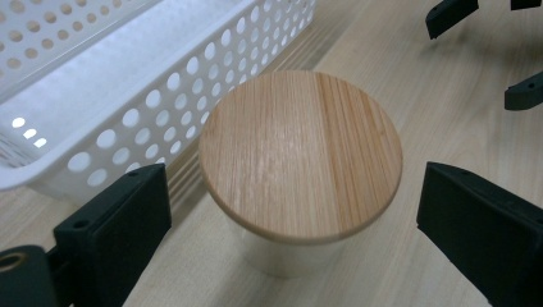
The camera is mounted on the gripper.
### Can you estimate how far the round wooden lid located at (299,164) is from the white perforated basket located at (159,96)?
Options: 160 mm | 85 mm
85 mm

### Estimate the round wooden lid's real width, not how big it looks in the image.
Options: 66 mm | 137 mm | 32 mm
66 mm

